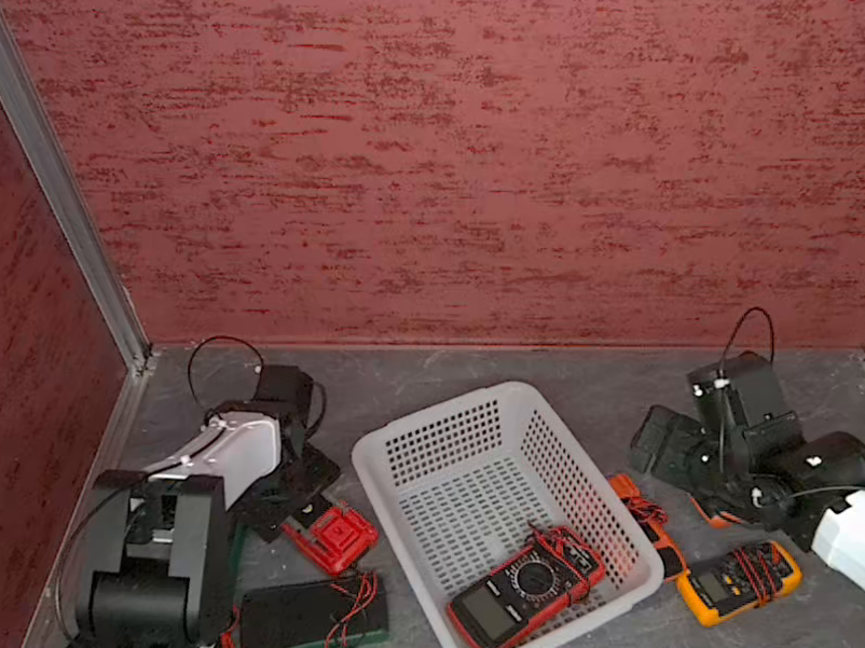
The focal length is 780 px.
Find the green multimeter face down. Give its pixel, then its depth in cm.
(351, 607), 91.0 cm
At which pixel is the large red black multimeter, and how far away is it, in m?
(557, 567), 0.937 m
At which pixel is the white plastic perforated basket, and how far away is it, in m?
(515, 476), 1.072 m
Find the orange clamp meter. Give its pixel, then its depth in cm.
(651, 515), 98.3 cm
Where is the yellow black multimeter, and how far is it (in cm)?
(716, 589), 93.9 cm
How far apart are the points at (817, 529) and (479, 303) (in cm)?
72.4
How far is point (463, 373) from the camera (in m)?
1.205
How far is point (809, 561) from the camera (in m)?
1.007
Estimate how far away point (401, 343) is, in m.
1.257
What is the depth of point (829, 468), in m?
0.559
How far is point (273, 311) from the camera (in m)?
1.229
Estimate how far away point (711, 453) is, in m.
0.688
